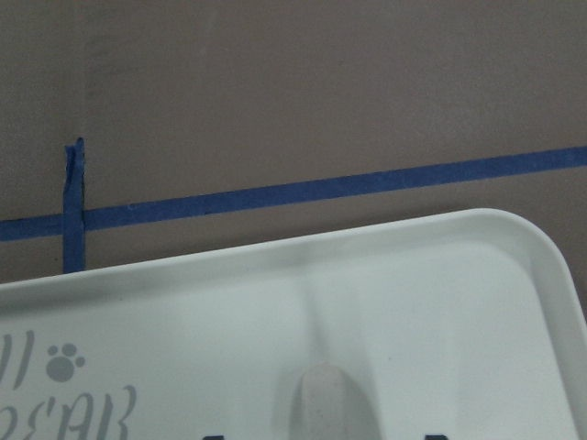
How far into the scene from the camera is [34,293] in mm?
179

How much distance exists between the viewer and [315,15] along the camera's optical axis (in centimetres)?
22.2

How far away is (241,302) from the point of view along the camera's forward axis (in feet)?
0.610

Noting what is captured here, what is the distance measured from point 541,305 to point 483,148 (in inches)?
2.99

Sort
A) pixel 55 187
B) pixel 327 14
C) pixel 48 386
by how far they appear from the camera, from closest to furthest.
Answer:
pixel 48 386 < pixel 55 187 < pixel 327 14

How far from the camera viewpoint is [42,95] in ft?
0.699

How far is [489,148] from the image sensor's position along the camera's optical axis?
0.204 meters

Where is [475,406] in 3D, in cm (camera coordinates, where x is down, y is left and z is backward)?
(7.5, -7.4, -17.4)

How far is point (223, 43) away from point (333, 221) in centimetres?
10.9

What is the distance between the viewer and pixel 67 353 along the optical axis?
181 millimetres

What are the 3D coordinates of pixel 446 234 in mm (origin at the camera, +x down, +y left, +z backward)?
(5, -67, -188)

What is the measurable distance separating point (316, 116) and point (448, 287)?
10.0 centimetres

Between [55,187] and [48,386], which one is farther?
[55,187]

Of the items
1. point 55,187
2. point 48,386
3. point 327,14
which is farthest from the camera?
point 327,14

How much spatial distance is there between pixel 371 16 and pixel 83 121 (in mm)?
155

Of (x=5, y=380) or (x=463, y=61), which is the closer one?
(x=5, y=380)

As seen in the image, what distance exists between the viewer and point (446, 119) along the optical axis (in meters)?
0.207

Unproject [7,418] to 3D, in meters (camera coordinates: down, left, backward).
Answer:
(0.081, 0.118, -0.174)

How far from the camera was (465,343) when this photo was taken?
0.593ft

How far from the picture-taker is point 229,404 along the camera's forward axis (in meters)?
0.176

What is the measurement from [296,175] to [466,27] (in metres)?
0.119

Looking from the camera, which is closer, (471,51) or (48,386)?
(48,386)

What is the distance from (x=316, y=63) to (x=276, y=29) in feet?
0.094
